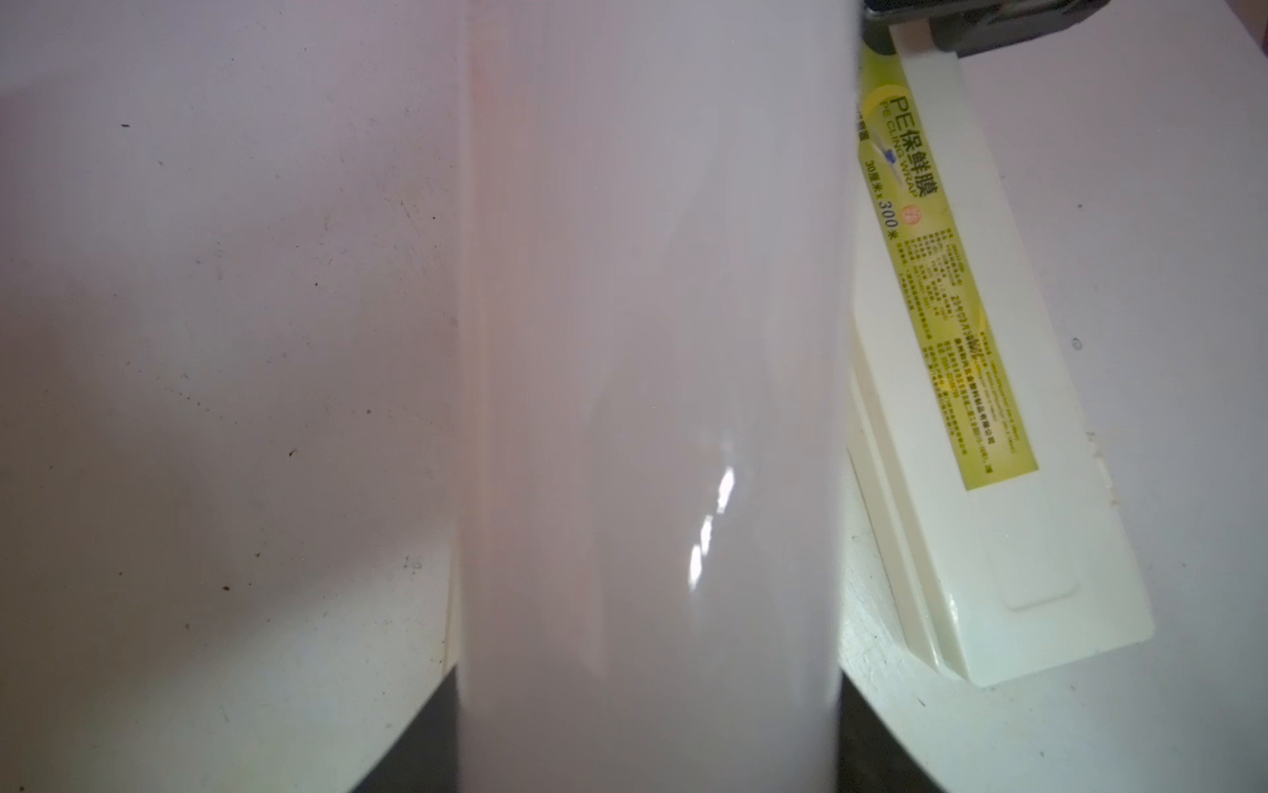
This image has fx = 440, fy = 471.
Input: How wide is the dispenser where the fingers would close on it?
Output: Approx. 80 mm
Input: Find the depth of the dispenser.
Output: Approx. 169 mm
